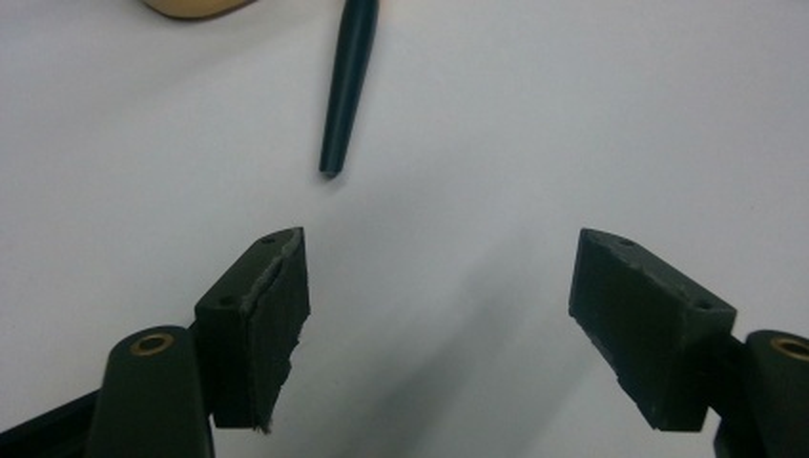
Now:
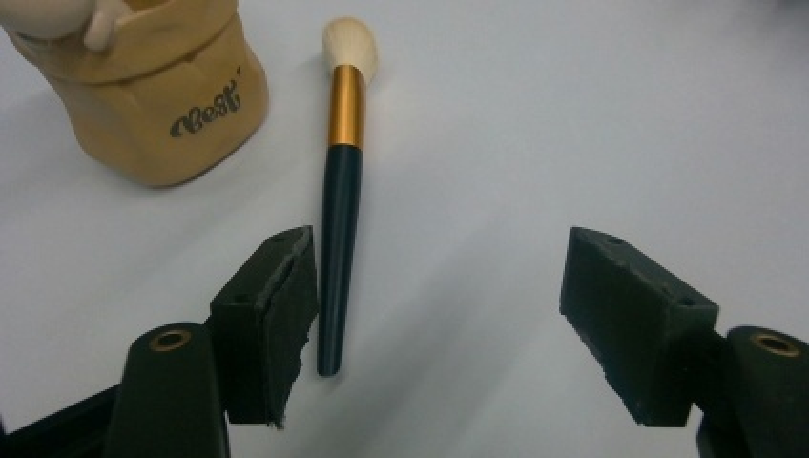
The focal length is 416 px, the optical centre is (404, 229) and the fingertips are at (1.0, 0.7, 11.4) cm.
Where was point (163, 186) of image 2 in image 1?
[184, 15]
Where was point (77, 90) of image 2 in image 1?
out of view
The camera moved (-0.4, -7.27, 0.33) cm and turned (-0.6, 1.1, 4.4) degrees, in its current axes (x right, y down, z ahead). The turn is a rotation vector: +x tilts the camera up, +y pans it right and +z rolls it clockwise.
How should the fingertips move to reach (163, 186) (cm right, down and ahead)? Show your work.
In image 1: (184, 15)
Lens distortion: small
With the camera's turn undone = (184, 15) rotated by (0.6, -1.1, -4.4) degrees = (156, 25)
Parallax in y = 25 - 186 = -161 px
Pixels from centre = 25 - 229 = -204 px
Depth = (focal length * move down - pixels from centre * move ahead) / parallax = (416 * (-7.27) - (-204) * 0.33) / (-161) = (-3024.32 - (-67.32)) / (-161) = -2957 / (-161) = 18.4 cm
Right of the camera = (x - centre x) * depth / focal length = (163 - 404) * 18.4 / 416 = -10.7 cm
Down from the camera = (y - centre y) * depth / focal length = (186 - 229) * 18.4 / 416 = -1.9 cm
From the fingertips = (right, down, depth) - fingertips = (-10.7, -1.9, 18.4) - (1.0, 0.7, 11.4) = (-11.7, -2.6, 7.0) cm
Between the fingers? no
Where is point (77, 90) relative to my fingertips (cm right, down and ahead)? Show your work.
In image 1: out of view, so can't triangulate
Depth ≈ 14.2 cm
Right of the camera = (x - centre x) * depth / focal length = (77 - 404) * 14.2 / 416 = -11.2 cm
Down from the camera = (y - centre y) * depth / focal length = (90 - 229) * 14.2 / 416 = -4.7 cm
From the fingertips = (right, down, depth) - fingertips = (-11.2, -4.7, 14.2) - (1.0, 0.7, 11.4) = (-12.2, -5.4, 2.8) cm
Between the fingers? no
